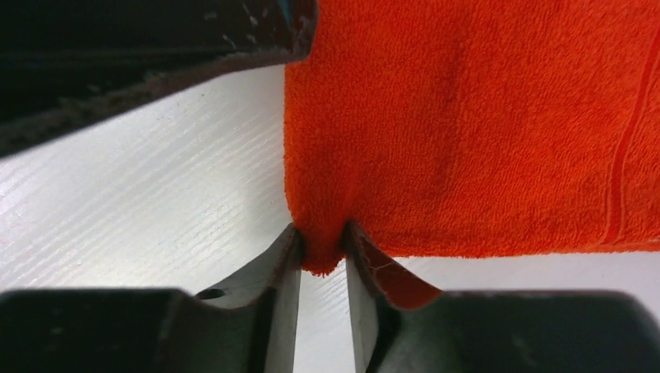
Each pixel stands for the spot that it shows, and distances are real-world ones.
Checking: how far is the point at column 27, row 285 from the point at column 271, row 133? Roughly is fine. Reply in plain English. Straight-line distance, the point at column 27, row 285 to the point at column 271, row 133: 125 millimeters.
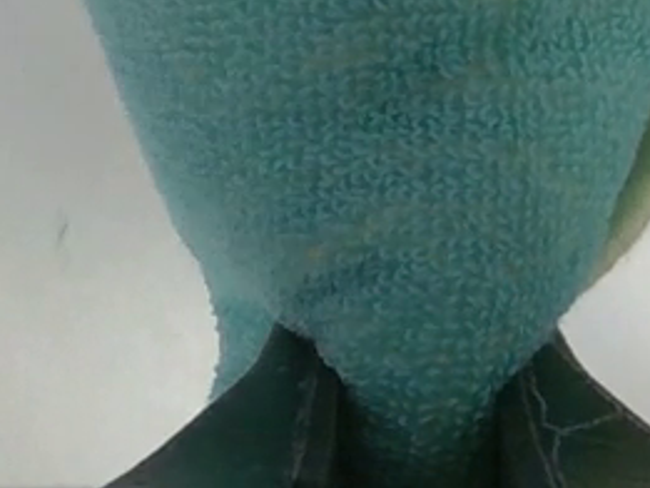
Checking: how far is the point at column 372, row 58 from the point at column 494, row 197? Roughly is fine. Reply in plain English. Straight-line distance, the point at column 372, row 58 to the point at column 494, row 197: 17 millimeters.
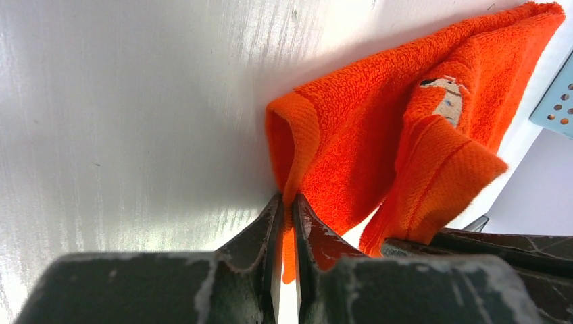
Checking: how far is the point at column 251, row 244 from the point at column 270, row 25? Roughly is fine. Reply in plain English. Straight-line distance, the point at column 251, row 244 to the point at column 270, row 25: 73 millimeters.
